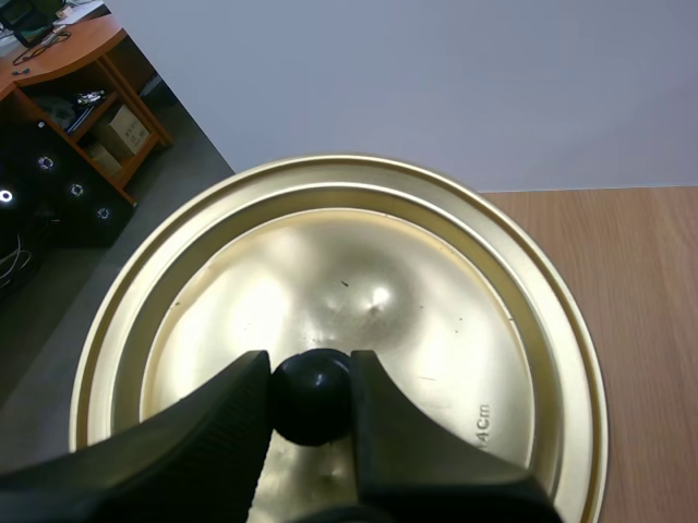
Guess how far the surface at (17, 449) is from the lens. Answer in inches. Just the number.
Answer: 56.7
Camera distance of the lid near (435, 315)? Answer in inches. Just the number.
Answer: 5.7
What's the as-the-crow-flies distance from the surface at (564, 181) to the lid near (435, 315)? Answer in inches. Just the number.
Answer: 16.6
